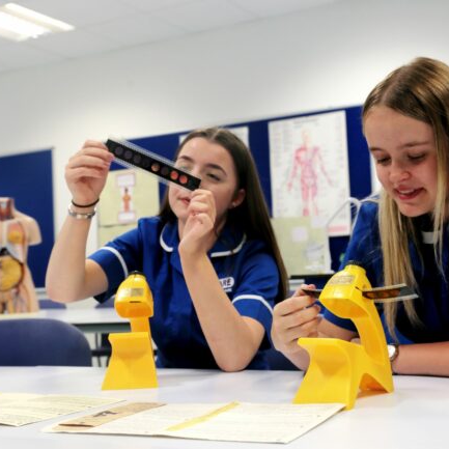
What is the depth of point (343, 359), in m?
0.96
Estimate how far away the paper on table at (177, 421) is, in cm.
84.7
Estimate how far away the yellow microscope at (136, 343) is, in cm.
121.4
